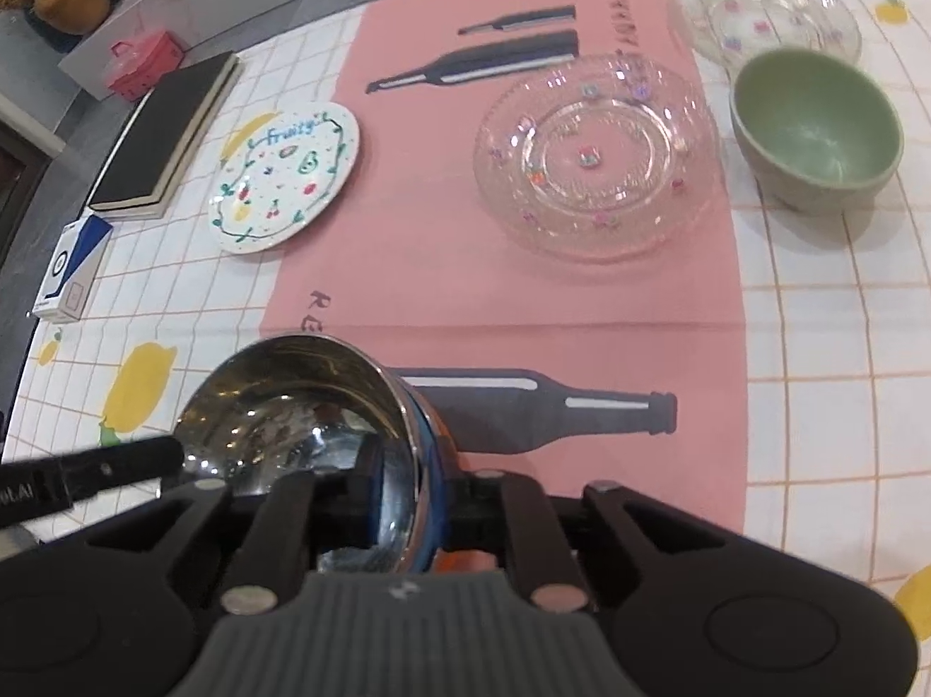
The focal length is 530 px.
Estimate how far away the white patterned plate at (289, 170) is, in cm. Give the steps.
Real span ≈ 14.6 cm
Edge pixels: (218, 240), (348, 110)
Apparent span = sqrt((348 - 218)^2 + (240 - 110)^2) = 184 px
Depth = focal length * real span / apparent span = 530 * 14.6 / 184 = 42.1 cm
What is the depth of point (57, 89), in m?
1.987
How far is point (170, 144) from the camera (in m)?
0.498
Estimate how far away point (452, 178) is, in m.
0.336
